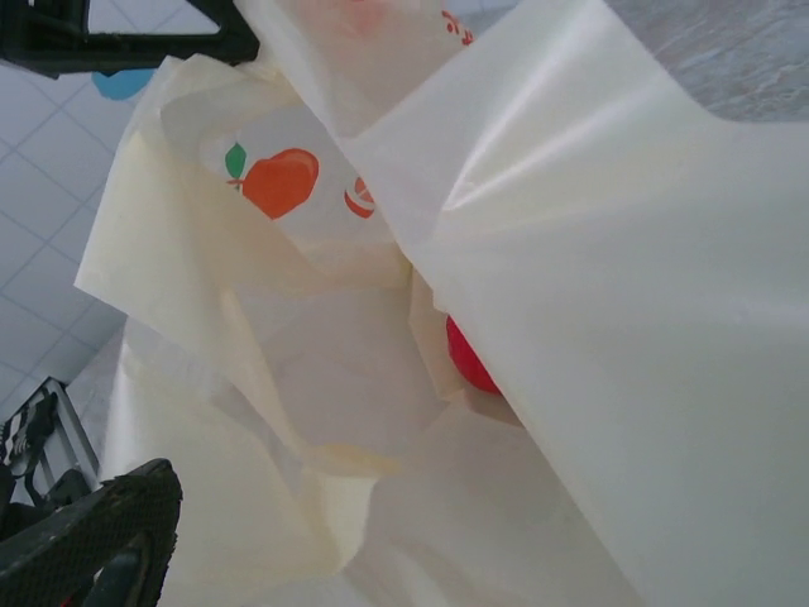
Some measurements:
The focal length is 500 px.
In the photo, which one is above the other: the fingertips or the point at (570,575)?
The fingertips.
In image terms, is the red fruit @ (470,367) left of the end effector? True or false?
False.
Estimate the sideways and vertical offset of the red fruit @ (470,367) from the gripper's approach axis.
Right 3.4 centimeters; down 10.1 centimeters.
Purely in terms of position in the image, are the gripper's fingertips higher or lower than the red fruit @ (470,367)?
Lower.
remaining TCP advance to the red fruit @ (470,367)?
19.5 centimeters.
